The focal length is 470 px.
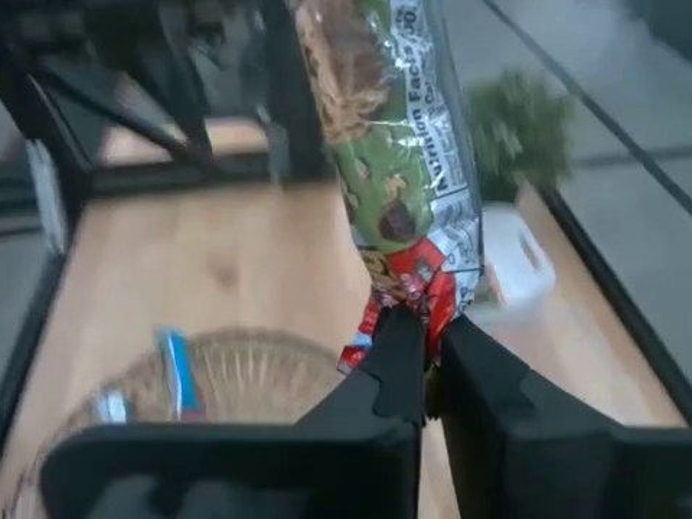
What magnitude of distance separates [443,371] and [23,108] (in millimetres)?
744

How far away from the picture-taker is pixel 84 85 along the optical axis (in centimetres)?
64.0

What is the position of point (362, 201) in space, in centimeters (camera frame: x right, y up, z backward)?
(0.4, 1.2, -9.7)

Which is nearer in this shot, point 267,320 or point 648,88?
point 267,320

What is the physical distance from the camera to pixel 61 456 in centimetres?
3.6

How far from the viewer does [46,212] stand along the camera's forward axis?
2.258 feet

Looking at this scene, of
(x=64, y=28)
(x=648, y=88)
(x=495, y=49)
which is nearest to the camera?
(x=64, y=28)

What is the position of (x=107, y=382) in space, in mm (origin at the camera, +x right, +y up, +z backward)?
(-266, -139, -543)

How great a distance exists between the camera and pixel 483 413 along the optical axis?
0.218 feet

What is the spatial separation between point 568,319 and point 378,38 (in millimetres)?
573

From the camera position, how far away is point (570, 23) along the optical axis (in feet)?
11.100

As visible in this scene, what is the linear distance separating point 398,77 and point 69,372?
1.947ft

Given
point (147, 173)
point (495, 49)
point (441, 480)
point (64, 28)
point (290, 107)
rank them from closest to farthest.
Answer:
point (441, 480)
point (64, 28)
point (290, 107)
point (147, 173)
point (495, 49)

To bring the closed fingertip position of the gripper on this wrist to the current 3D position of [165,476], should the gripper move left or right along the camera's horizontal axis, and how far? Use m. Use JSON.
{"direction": "left", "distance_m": 0.032}

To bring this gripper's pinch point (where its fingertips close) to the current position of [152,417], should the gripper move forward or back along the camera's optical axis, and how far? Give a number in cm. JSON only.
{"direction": "forward", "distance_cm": 40.5}

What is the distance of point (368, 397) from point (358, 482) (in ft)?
0.096

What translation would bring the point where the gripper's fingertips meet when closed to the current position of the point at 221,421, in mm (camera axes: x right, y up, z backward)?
(-150, -155, -399)

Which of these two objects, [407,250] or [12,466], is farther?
[12,466]

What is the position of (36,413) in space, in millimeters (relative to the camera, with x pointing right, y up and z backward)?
(-333, -166, -528)

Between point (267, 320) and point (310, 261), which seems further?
point (310, 261)

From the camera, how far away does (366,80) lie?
0.304ft

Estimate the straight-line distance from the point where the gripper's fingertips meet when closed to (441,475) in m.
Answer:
0.413

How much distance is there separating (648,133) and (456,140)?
2896 mm

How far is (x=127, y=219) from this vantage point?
2.407 ft

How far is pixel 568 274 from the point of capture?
62.6cm

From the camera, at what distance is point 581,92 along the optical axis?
8.854 feet

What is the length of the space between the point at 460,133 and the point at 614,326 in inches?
22.60
